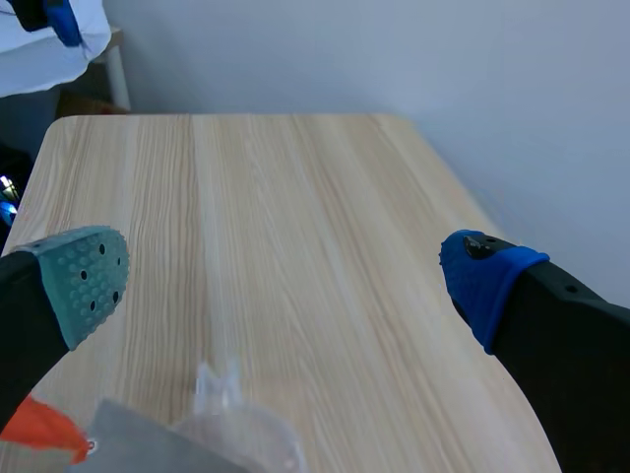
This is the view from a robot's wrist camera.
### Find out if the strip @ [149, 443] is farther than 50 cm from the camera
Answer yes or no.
No

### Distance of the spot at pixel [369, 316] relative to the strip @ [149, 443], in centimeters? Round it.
23

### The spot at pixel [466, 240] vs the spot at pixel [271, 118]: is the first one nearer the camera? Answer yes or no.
Yes

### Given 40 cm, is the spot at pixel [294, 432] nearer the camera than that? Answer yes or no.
Yes

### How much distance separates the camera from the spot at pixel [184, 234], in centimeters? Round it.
45

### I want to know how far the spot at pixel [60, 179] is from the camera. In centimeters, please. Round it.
48

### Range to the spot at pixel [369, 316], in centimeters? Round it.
41

